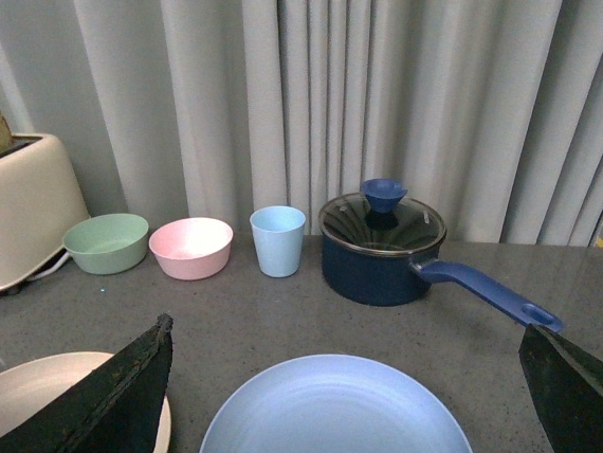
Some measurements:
Do you have the light blue plate in sight? Reply YES or NO.
Answer:
YES.
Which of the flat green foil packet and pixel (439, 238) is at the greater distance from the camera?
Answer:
No flat green foil packet in view.
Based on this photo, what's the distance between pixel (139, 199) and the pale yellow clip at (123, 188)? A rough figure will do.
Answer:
Not in the image.
How far away does pixel (482, 159) sit from the point where this was shot? A rough figure will do.
Answer:
633 mm.
Locate a beige plate with one point.
Answer:
(33, 396)
